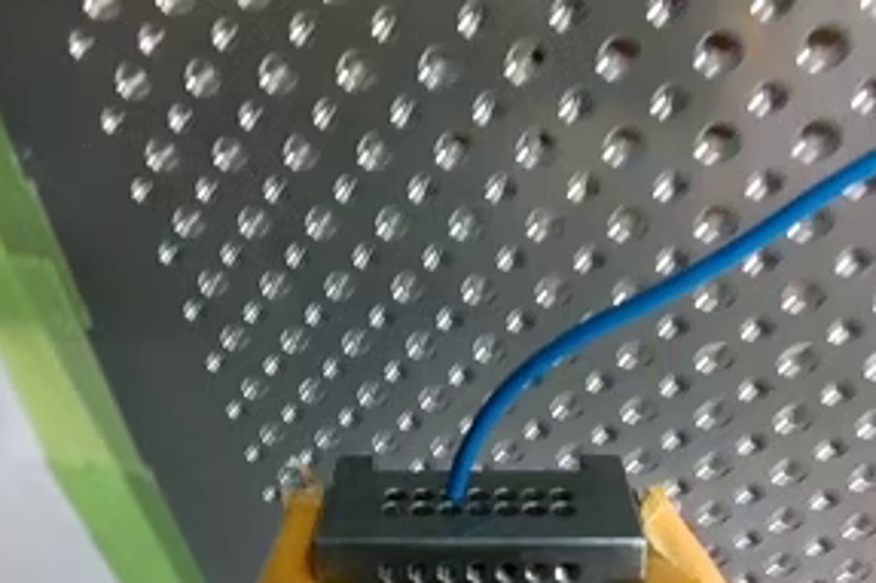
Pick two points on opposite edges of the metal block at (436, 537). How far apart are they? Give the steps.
Actual size ≈ 4.0 cm
Opposite edges: (318, 537), (642, 537)
Size in pixels = 642 - 318 = 324 px
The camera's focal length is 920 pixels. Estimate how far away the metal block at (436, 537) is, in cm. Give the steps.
Depth = focal length × actual size / size in pixels = 920 × 4.0 / 324 = 11.4 cm
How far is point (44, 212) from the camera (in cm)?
26.9
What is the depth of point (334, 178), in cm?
23.5
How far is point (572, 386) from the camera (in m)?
0.26
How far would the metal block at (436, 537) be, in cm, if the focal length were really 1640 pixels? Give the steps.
Depth = focal length × actual size / size in pixels = 1640 × 4.0 / 324 = 20.2 cm
